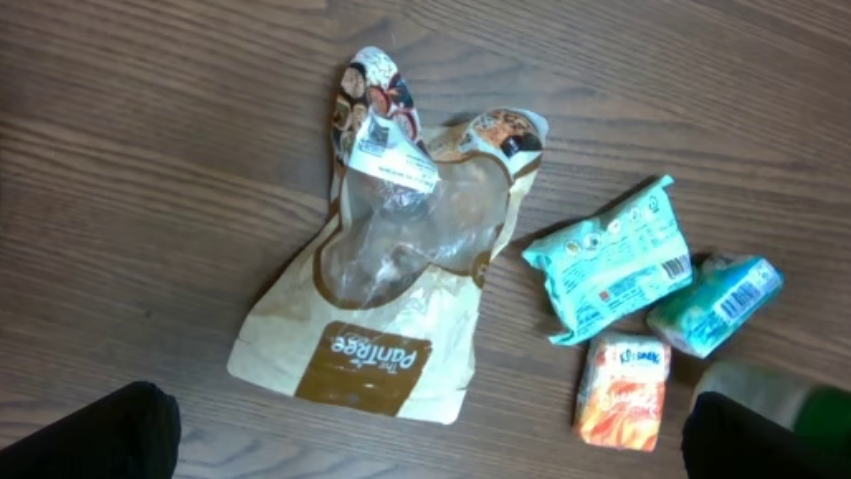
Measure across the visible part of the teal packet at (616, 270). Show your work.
True size: about 6.9 cm
Endpoints: (590, 218), (637, 310)
Size in the image = sqrt((637 - 590)^2 + (310 - 218)^2) = 103 px
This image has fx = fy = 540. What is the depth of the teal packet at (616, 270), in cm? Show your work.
Depth = focal length * true size / size in the image = 540 * 6.9 / 103 = 36.2 cm
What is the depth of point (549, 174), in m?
0.367
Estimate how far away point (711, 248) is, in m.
0.393
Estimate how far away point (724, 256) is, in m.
0.387
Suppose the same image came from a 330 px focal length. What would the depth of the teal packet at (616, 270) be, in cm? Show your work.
Depth = focal length * true size / size in the image = 330 * 6.9 / 103 = 22.1 cm
